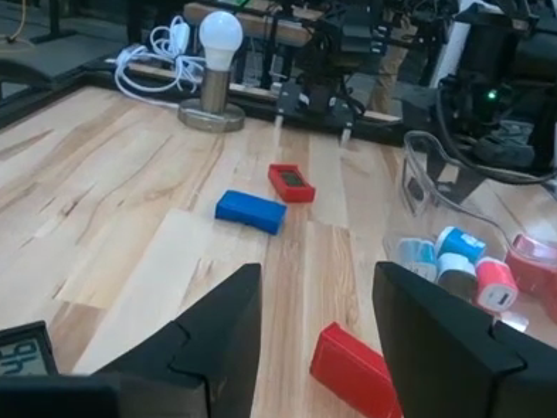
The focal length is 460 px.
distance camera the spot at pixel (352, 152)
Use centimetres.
Approx. 68.2 cm.

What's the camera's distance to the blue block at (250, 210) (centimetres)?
Approx. 43.8 cm.

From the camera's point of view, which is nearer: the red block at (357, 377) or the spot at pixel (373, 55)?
The red block at (357, 377).

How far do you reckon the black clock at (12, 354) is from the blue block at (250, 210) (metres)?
Approx. 0.234 m.

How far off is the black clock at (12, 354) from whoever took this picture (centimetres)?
Approx. 25.2 cm.

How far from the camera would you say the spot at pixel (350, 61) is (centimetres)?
Approx. 66.9 cm.

